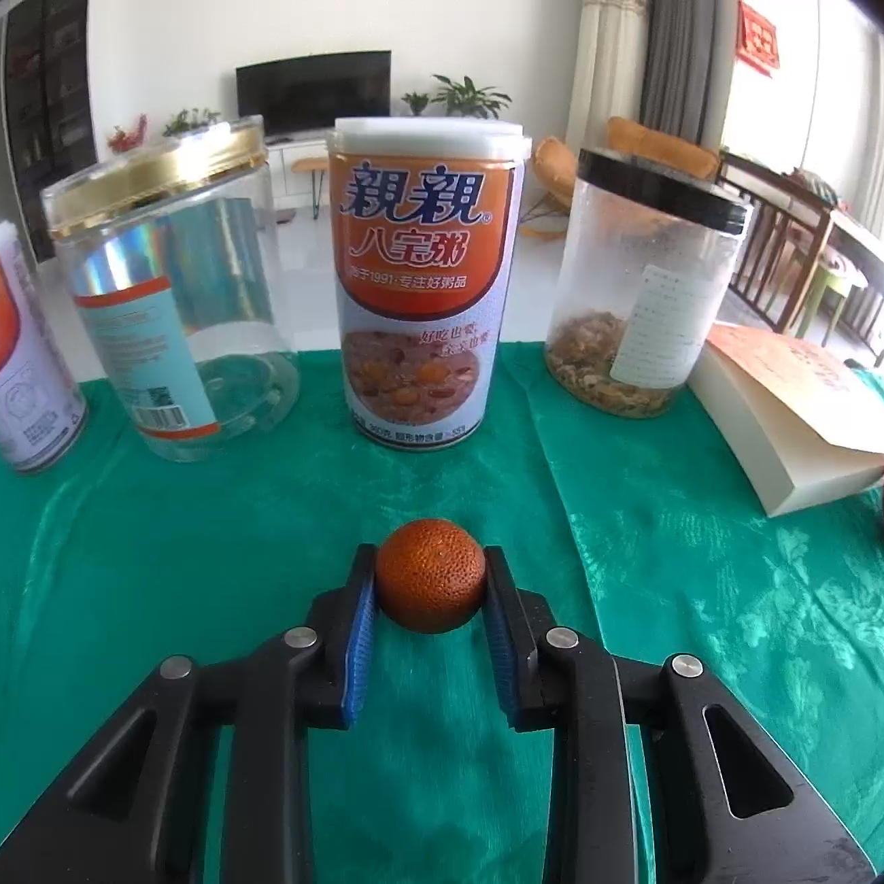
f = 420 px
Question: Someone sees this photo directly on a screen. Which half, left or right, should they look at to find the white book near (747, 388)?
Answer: right

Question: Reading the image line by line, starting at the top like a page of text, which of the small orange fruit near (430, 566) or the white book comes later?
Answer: the small orange fruit

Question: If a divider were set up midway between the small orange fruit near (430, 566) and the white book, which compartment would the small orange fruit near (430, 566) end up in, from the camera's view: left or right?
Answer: left

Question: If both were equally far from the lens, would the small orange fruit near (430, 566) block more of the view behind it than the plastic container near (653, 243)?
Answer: no

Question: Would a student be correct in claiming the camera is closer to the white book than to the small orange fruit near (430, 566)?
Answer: no

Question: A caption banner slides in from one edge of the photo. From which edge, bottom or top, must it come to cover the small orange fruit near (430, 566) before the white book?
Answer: bottom

